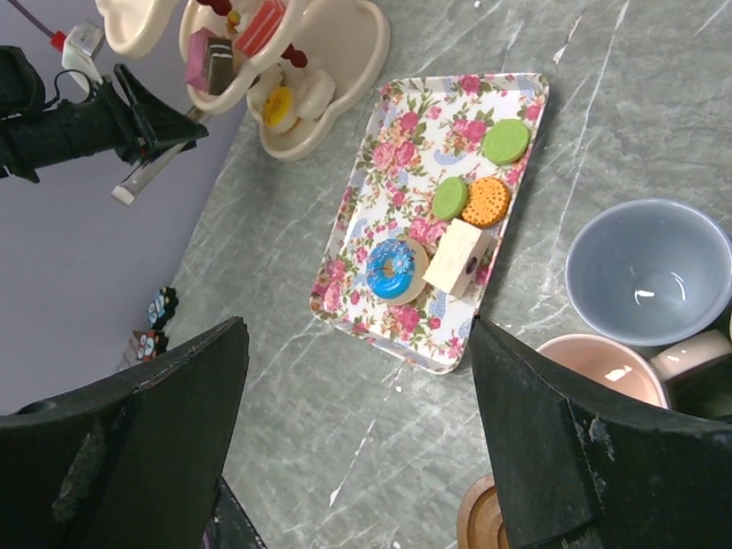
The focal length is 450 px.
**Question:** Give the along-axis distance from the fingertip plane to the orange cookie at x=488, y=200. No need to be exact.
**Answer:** Approx. 24 cm

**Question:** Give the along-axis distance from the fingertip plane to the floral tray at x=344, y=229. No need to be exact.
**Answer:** Approx. 31 cm

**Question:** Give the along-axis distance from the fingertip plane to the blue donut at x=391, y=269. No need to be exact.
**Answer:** Approx. 21 cm

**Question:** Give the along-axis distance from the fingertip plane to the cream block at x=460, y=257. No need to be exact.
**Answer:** Approx. 19 cm

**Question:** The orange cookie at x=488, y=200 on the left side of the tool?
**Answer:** No

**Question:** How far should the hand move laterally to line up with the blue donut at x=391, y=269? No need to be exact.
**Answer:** 2 cm to the right

